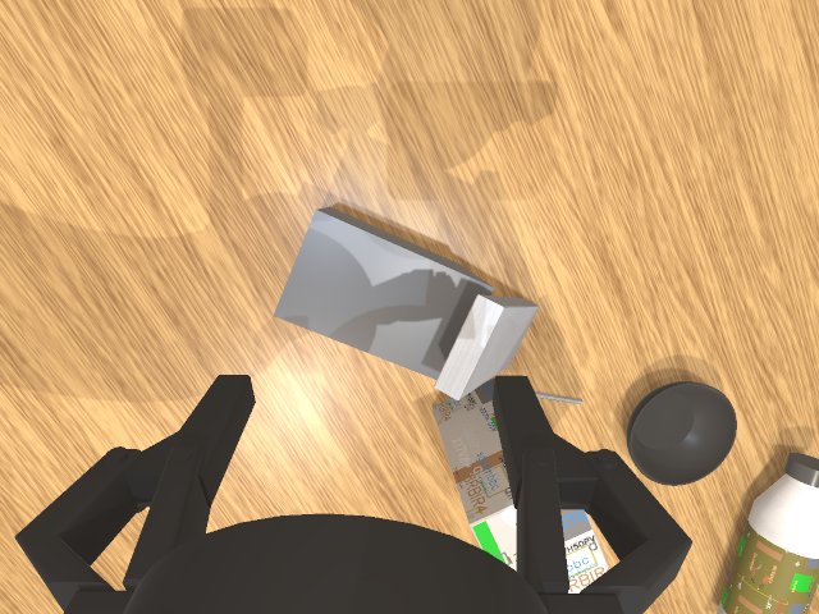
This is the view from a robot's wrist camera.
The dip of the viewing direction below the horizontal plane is 76°.
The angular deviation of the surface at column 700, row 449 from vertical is 39°.
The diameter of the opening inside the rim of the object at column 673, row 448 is 8.0 centimeters.
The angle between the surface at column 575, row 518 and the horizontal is 0°.
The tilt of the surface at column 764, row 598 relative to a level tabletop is 51°.
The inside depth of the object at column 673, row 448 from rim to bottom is 2.3 centimeters.
